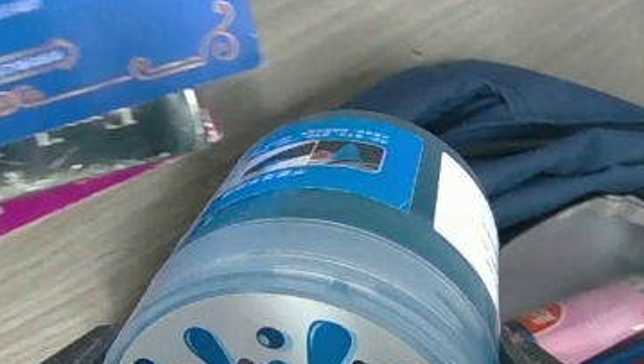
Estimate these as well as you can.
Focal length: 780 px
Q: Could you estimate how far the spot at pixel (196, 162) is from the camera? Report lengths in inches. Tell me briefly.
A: 11.6 inches.
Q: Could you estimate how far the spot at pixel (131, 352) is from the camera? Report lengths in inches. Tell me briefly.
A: 4.5 inches.
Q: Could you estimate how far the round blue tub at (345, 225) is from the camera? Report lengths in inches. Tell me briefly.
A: 4.5 inches.
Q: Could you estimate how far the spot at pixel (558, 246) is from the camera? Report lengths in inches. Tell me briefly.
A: 11.4 inches.
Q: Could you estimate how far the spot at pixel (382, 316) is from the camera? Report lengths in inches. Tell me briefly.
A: 4.1 inches.
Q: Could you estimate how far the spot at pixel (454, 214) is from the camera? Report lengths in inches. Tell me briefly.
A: 5.3 inches.
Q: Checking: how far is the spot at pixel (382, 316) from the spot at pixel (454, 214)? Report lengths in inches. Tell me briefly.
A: Somewhere around 1.5 inches.
